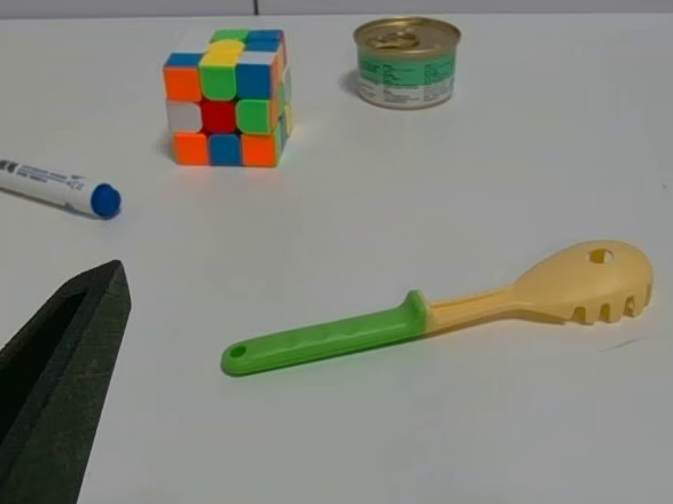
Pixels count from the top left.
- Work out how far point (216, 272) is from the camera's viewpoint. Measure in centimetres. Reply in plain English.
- The camera sees point (216, 272) at a depth of 33.8 centimetres.
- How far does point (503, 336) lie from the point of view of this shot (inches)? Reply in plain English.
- In this image, the depth of point (503, 336) is roughly 11.7 inches.
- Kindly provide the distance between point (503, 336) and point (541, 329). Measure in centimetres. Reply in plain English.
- The segment joining point (503, 336) and point (541, 329) has a length of 1.7 centimetres.
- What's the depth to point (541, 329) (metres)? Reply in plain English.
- Point (541, 329) is at a depth of 0.300 metres.
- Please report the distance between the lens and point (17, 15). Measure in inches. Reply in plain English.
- The range from the camera to point (17, 15) is 25.2 inches.
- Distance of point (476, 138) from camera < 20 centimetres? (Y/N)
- N
